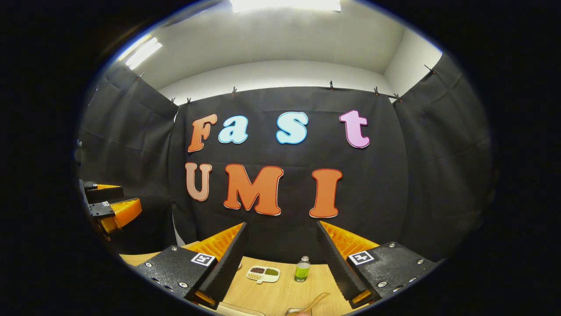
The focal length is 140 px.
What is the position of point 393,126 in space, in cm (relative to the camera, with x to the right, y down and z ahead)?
(78.6, -26.7, 71.5)

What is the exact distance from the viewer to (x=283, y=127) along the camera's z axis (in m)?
0.82

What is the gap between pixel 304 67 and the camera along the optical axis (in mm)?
1345

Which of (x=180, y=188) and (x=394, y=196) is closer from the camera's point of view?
(x=394, y=196)

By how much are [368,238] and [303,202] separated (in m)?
0.49

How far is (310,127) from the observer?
804 mm

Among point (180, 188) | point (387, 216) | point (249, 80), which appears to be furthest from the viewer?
point (249, 80)

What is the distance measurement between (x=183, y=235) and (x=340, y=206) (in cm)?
118.6

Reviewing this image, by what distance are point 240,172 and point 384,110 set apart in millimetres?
1111

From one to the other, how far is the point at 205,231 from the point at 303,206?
714 mm

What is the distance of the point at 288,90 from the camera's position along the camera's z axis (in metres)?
0.91

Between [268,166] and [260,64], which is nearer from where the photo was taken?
[268,166]

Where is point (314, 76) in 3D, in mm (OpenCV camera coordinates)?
(387, -1097, 1301)

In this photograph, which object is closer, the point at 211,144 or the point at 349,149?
the point at 349,149

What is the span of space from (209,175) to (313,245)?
799mm

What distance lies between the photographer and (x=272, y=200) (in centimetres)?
73.6

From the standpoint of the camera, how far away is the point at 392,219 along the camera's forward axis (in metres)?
0.58

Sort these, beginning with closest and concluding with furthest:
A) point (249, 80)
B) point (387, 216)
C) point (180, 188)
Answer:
point (387, 216), point (180, 188), point (249, 80)

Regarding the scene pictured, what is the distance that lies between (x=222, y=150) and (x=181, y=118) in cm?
60.0

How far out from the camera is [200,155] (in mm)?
866

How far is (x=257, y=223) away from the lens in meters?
0.73

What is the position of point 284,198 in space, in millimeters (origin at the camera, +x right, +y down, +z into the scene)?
(19, 235, 732)

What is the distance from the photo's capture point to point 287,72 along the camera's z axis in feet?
4.35
